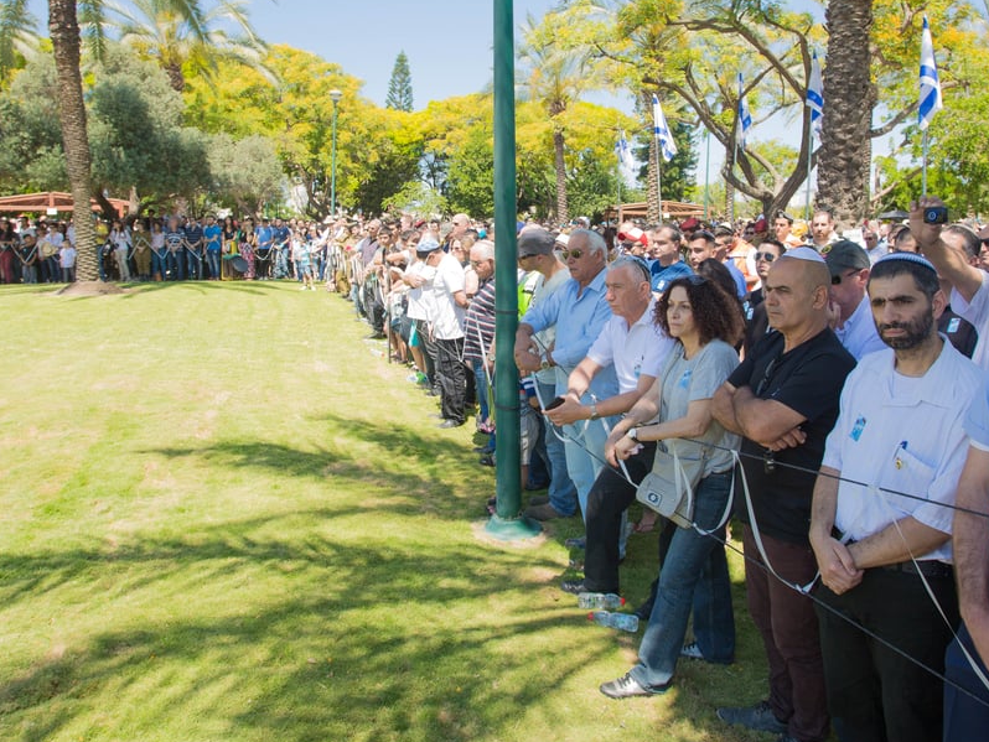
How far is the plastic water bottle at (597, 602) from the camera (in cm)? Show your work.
Edges: (577, 600), (624, 603)
Real span: about 26.6 cm
Apparent span = sqrt((624 - 577)^2 + (603 - 600)^2) = 47 px
Focal length: about 800 px
Distance = focal length * real span / apparent span = 800 * 26.6 / 47 = 452.8 cm
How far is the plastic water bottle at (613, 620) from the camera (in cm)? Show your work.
Edges: (587, 616), (639, 624)
Real span: about 28.9 cm
Apparent span = sqrt((639 - 587)^2 + (624 - 616)^2) = 53 px
Distance = focal length * real span / apparent span = 800 * 28.9 / 53 = 436.2 cm
